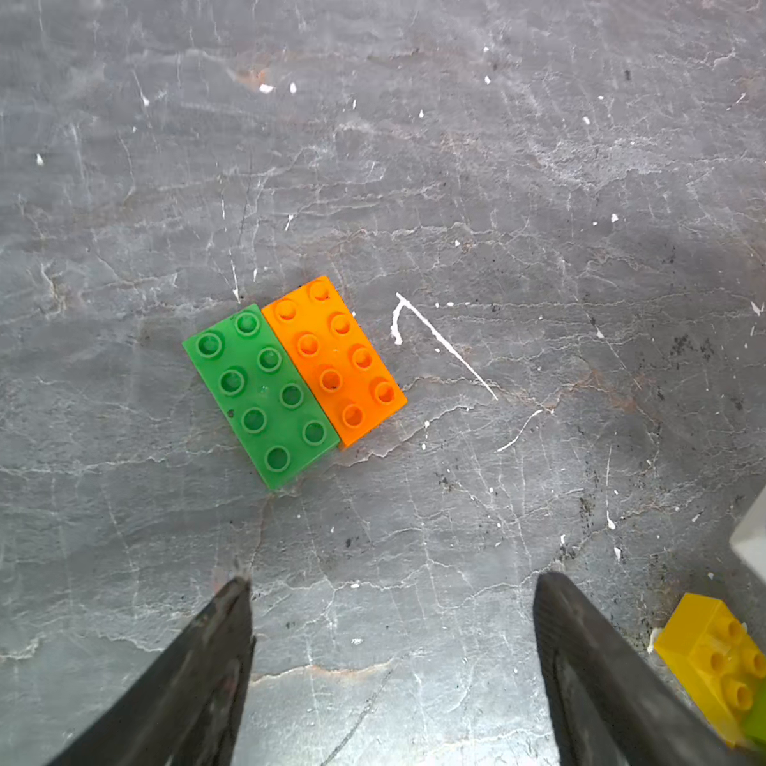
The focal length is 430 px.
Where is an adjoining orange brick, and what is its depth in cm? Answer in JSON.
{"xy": [324, 341], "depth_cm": 17.7}
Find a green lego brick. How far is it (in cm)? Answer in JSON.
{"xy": [269, 405], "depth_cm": 16.5}
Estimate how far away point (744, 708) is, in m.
0.181
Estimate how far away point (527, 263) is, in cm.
23.9
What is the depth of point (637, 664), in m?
0.063
